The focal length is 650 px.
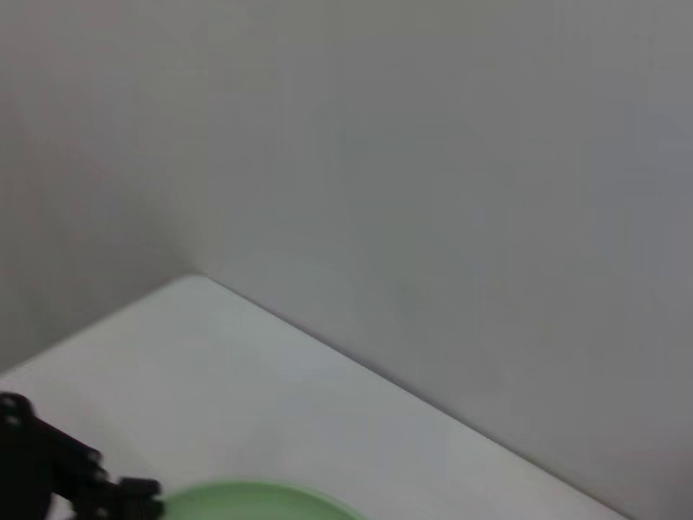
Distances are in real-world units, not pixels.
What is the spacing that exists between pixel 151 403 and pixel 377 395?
0.707 ft

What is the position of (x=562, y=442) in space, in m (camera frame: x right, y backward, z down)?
(0.165, -0.524, 0.144)

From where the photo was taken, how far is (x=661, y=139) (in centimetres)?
35.8

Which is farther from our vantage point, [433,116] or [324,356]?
[324,356]

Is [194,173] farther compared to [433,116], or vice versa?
[194,173]

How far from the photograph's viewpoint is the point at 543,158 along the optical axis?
16.12 inches

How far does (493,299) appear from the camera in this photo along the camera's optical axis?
497mm

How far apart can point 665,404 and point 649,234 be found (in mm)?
130

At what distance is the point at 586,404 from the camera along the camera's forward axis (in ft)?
1.602

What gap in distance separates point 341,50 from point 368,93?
0.035 metres

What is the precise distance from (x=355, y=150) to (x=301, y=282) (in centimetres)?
18.8

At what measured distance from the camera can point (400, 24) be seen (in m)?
0.421

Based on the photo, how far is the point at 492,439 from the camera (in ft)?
1.899

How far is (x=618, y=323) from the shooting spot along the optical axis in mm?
435

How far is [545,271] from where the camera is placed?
0.451 metres

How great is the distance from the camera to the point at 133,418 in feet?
2.017

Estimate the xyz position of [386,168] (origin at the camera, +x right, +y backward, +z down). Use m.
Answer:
(0.025, -0.501, -0.071)

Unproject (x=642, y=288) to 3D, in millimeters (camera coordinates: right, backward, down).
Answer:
(179, -411, 17)

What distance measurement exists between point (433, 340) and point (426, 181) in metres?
0.155

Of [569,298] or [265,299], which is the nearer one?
[569,298]

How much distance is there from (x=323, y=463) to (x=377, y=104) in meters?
0.301
